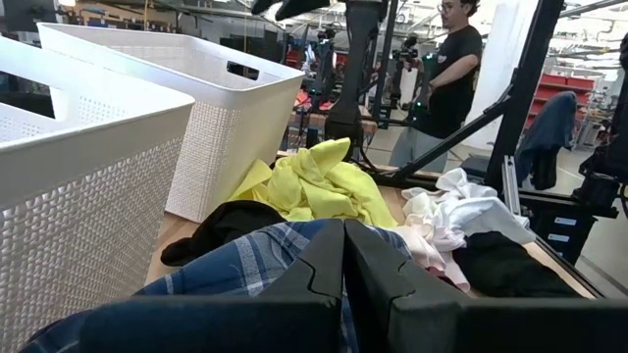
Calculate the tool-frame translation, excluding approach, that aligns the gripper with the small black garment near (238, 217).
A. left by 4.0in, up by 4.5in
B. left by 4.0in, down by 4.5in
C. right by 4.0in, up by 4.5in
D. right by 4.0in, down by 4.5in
B
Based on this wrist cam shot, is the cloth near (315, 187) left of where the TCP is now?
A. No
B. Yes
B
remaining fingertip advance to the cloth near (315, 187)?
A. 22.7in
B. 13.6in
B
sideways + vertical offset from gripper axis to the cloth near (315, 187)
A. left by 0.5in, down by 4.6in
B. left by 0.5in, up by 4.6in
A
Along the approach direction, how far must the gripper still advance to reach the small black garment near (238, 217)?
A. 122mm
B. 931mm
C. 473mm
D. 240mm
D
